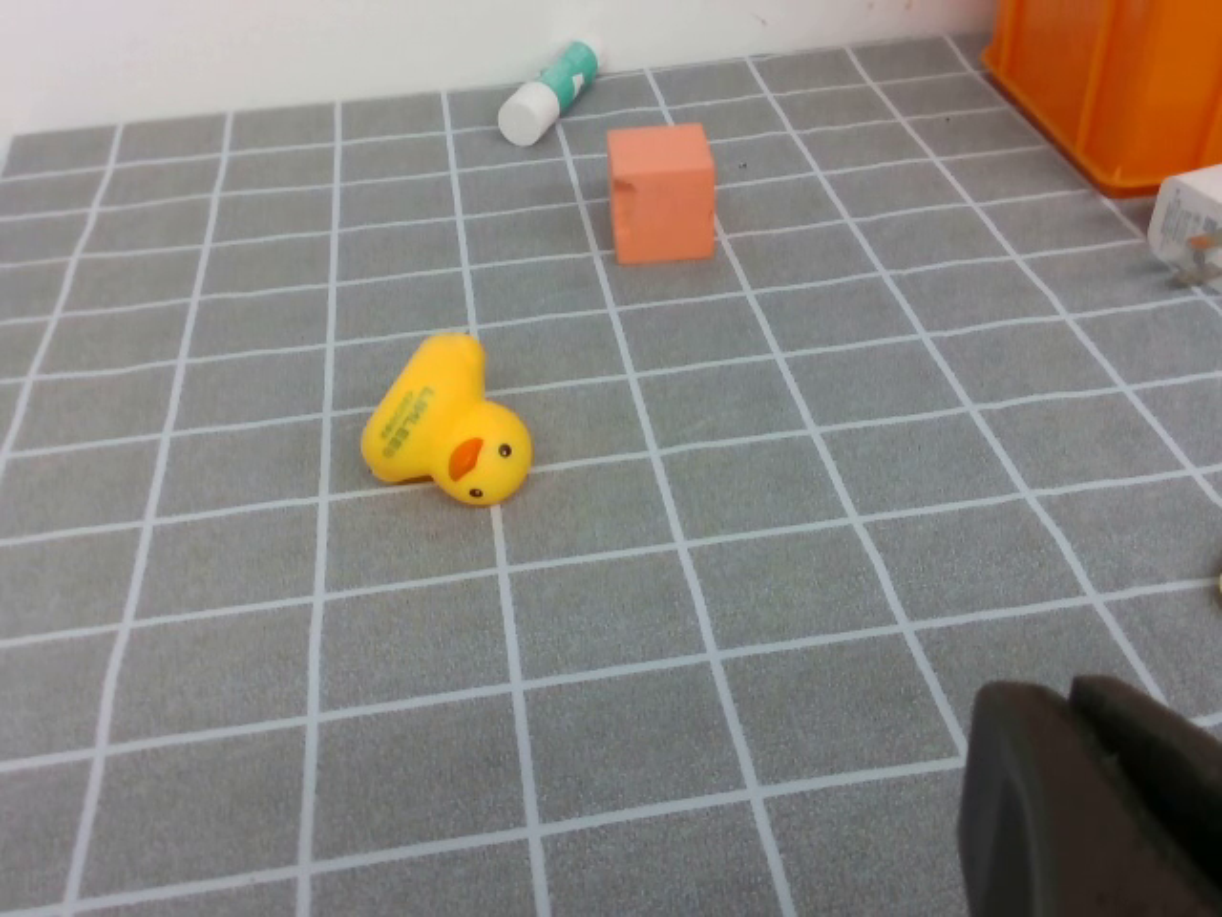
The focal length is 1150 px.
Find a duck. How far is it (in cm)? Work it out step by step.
Pixel: (434, 428)
Opposite edges: (392, 385), (526, 477)
Size in pixels = sqrt((526 - 392)^2 + (477 - 385)^2) = 163 px
Actual size ≈ 4.5 cm
Distance = focal length * actual size / size in pixels = 1150 * 4.5 / 163 = 31.7 cm
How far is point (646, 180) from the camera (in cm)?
41.1
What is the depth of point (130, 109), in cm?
55.4
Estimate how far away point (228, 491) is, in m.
0.347
